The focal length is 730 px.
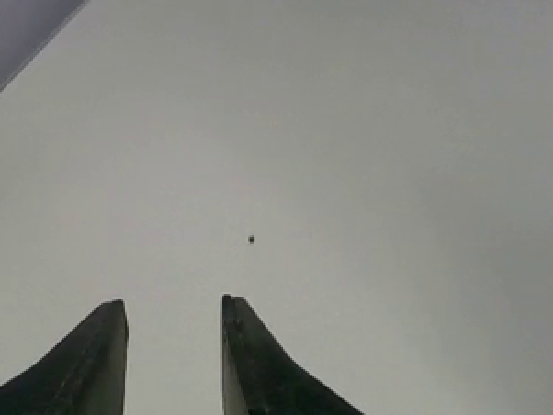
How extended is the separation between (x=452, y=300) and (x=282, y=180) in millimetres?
122

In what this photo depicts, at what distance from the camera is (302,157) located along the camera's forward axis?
15.74 inches

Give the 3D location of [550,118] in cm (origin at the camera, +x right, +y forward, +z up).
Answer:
(12.1, 33.8, 4.0)

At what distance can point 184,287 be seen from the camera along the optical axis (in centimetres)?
39.3

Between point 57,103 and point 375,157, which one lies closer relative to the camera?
point 375,157

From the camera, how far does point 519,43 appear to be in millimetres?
368

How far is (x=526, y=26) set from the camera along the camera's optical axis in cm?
37.1

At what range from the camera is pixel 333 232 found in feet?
1.192

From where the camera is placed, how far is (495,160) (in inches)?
13.39

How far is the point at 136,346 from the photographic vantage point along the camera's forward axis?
1.269 ft

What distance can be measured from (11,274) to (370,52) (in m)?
0.272

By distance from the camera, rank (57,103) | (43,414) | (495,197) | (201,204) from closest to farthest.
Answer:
(43,414)
(495,197)
(201,204)
(57,103)

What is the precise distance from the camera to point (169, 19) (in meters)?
0.538

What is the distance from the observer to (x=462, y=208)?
0.336 metres

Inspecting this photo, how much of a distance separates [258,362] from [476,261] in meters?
0.229

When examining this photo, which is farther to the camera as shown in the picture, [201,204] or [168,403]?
[201,204]

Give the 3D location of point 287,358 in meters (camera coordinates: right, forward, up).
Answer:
(0.001, 0.109, -0.023)

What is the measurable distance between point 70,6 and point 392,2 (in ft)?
1.231

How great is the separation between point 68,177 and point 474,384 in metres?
0.317

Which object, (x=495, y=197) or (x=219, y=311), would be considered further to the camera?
(x=219, y=311)

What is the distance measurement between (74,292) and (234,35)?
199mm

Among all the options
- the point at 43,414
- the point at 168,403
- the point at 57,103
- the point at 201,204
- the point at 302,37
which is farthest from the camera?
the point at 57,103

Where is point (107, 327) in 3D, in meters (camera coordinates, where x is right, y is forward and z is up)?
(-0.030, 0.125, -0.021)
